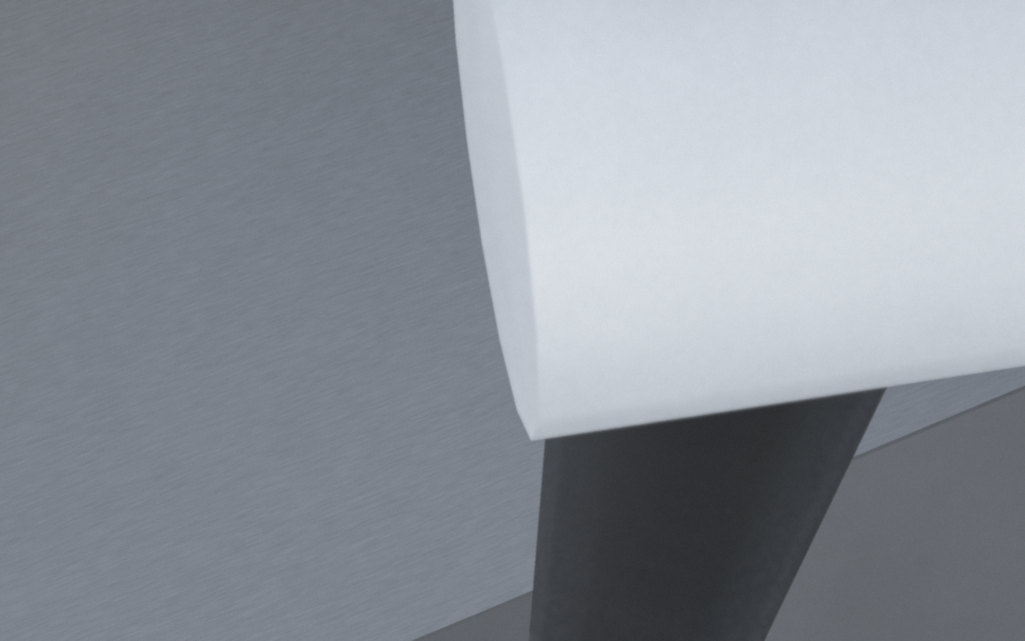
1. The surface at column 254, row 559 — depth (cm)?
157.6
2. I want to know how far the surface at column 840, row 405 is from the camera. (Unit: cm)
22.0
3. am i right that the surface at column 910, row 421 is further from camera than the surface at column 954, row 59
Yes.
4. Is the surface at column 1005, row 197 at less than 8 centimeters from the camera?
No.
5. Is the surface at column 4, row 435 nearer to the camera than the surface at column 894, row 336, or the other way round?
surface at column 894, row 336
